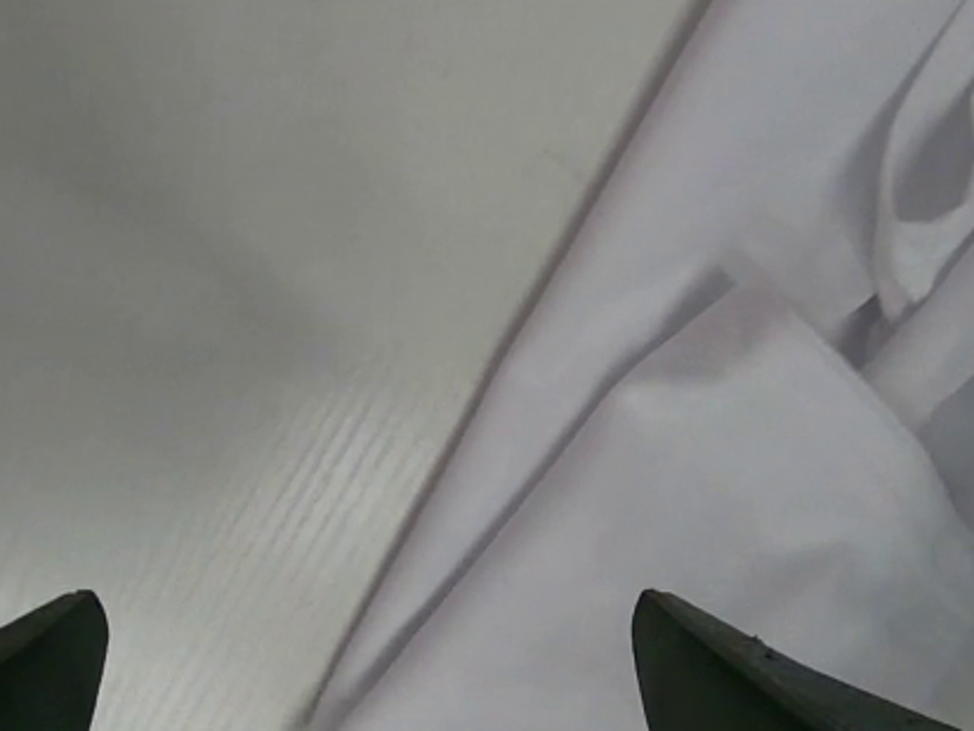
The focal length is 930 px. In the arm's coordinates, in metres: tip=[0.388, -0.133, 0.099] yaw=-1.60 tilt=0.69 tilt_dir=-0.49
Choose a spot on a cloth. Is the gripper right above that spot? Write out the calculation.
Cloth: pixel (777, 399)
Where the gripper would land: (248, 483)
Offset right in the picture ≈ 0.159 m
Offset up in the picture ≈ 0.013 m
Picture right, in the arm's axes = (cos(yaw), sin(yaw)) = (cos(-1.60), sin(-1.60)) = (-0.029, -1.000)
Picture up, in the arm's axes = (-sin(yaw), cos(yaw)) = (1.000, -0.029)
Move = offset right × picture right + offset up × picture up = 0.159 × (-0.029, -1.000) + 0.013 × (1.000, -0.029) = (0.008, -0.159) m
Goal = tip + move = (0.388, -0.133) + (0.008, -0.159) = (0.396, -0.292) m
Length of the move = √(0.008² + (-0.159)²) = 0.159 m
Lined up (within 0.02 m)? 0.159 ≥ 0.02, so no
